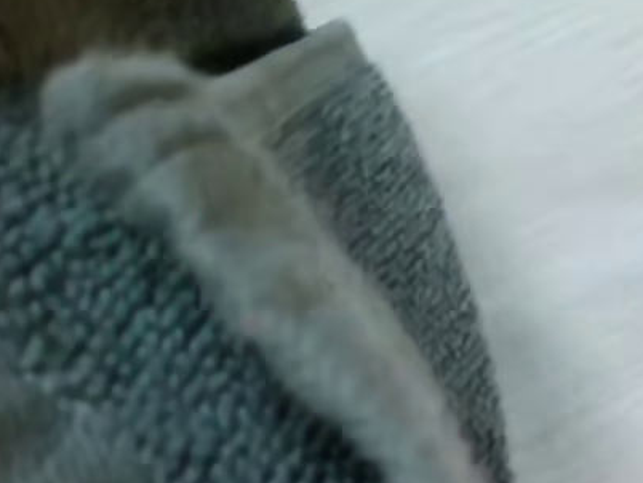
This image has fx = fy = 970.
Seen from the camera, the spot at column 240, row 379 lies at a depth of 0.105m.
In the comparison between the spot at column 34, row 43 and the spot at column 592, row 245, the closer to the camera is the spot at column 34, row 43.
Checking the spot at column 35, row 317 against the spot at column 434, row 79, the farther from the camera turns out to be the spot at column 434, row 79.
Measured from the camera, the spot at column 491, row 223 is 0.204m away.
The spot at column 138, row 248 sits 0.107m from the camera.
